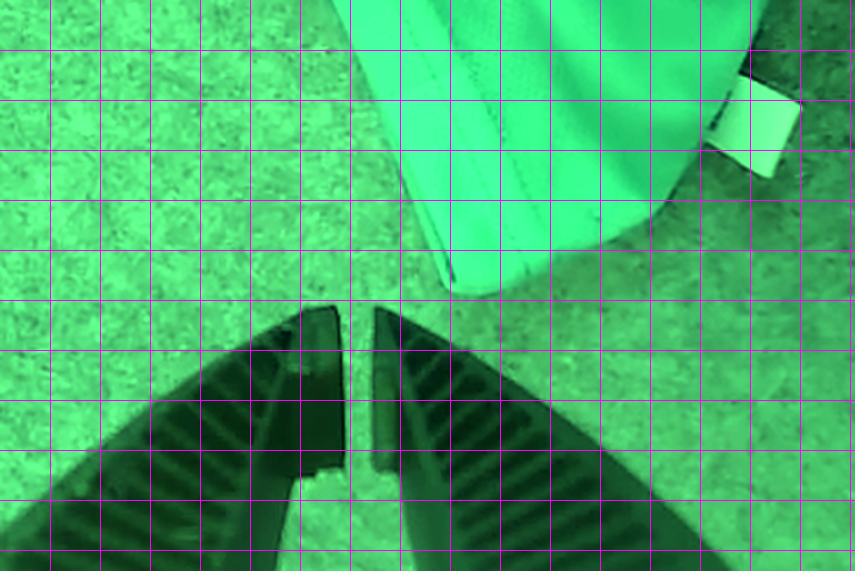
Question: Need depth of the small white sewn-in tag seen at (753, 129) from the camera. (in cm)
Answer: approx. 17.7 cm

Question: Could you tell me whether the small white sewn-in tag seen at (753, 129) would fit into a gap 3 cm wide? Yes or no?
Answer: yes

